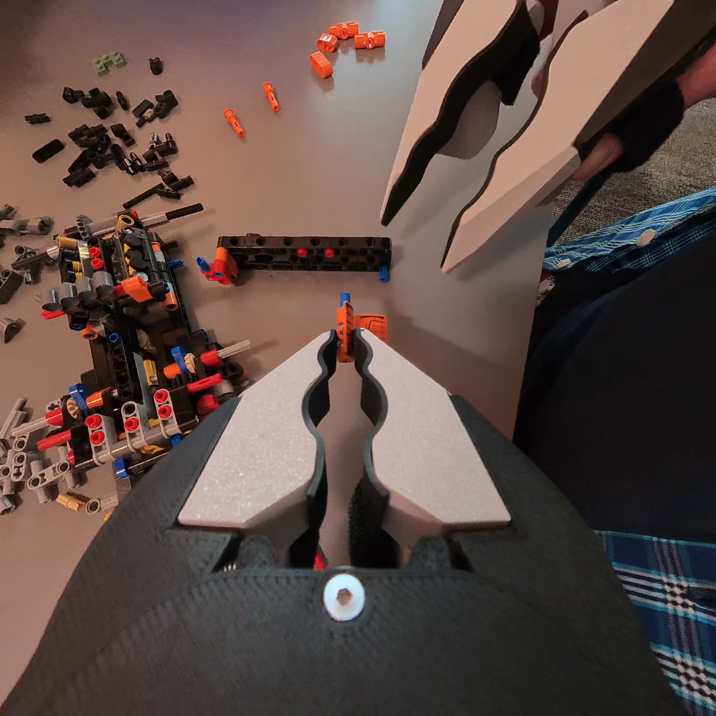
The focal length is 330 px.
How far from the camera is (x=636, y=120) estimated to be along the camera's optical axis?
5.13 inches

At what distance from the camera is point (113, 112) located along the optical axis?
10.49 inches

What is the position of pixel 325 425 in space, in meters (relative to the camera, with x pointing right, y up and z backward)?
(-0.019, -0.038, -0.184)

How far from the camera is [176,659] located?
1.63 inches

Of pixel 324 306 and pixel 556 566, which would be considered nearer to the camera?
pixel 556 566

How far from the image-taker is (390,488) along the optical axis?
6.9 centimetres

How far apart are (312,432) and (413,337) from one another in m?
0.128

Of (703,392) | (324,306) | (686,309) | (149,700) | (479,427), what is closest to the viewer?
(149,700)

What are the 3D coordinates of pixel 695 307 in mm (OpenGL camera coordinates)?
(140, 21, -145)

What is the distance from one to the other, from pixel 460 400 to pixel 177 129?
30.1 centimetres

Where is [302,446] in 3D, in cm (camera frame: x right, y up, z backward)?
(-1.3, -2.1, -7.8)

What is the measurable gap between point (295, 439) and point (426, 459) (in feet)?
0.103

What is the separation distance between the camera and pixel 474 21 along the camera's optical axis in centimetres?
14.0

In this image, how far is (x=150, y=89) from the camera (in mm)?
273

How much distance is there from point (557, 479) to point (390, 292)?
0.435 feet

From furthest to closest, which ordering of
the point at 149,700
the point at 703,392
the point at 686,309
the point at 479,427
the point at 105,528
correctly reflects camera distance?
1. the point at 686,309
2. the point at 703,392
3. the point at 479,427
4. the point at 105,528
5. the point at 149,700

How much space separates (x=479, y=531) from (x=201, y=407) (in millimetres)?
145

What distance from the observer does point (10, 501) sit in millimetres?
173

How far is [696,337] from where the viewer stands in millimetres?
137

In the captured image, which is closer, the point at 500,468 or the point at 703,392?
the point at 500,468

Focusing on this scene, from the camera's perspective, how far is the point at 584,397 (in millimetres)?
167

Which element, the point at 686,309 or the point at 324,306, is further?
the point at 324,306

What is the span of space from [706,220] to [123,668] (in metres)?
0.289
